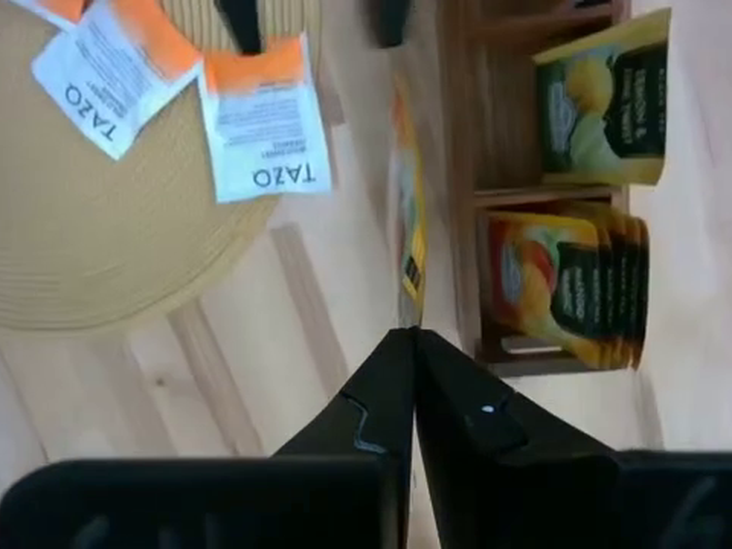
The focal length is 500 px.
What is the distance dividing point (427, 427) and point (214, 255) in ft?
0.759

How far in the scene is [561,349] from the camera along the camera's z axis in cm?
23.5

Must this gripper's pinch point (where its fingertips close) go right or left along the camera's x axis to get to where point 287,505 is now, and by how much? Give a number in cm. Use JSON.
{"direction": "left", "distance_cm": 1.7}

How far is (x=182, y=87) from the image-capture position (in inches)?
10.51

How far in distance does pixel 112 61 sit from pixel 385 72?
146 mm

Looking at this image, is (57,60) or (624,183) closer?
(624,183)

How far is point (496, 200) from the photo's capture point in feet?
0.753

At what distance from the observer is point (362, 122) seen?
27.2 cm

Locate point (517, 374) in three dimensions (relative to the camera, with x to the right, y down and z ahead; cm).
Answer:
(7.1, 4.6, 23.0)

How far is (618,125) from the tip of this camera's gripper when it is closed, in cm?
15.8

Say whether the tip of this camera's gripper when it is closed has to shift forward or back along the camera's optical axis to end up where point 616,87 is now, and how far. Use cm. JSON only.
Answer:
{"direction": "forward", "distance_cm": 9.5}

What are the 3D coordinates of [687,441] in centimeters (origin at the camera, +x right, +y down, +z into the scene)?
(19.9, 10.3, 30.3)

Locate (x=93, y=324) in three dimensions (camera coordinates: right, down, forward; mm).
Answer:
(-171, 31, 313)

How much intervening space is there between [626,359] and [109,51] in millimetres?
297

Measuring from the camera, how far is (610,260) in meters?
0.201

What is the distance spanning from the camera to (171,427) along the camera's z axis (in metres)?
0.329

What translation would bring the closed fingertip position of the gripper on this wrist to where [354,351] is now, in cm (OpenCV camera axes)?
(-1.9, 2.9, 19.7)

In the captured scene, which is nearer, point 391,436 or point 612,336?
point 391,436

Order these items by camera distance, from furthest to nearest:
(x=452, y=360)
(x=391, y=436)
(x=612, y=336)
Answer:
(x=612, y=336)
(x=452, y=360)
(x=391, y=436)

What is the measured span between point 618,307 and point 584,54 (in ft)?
0.367

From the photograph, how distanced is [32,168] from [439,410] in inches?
12.03

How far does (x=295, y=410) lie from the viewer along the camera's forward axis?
0.319 m

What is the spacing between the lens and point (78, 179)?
29.0cm

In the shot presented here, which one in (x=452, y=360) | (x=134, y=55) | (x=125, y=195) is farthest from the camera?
(x=125, y=195)

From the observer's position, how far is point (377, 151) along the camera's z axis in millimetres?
275

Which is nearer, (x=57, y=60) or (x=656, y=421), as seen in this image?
(x=57, y=60)

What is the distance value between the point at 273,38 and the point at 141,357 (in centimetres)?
20.9
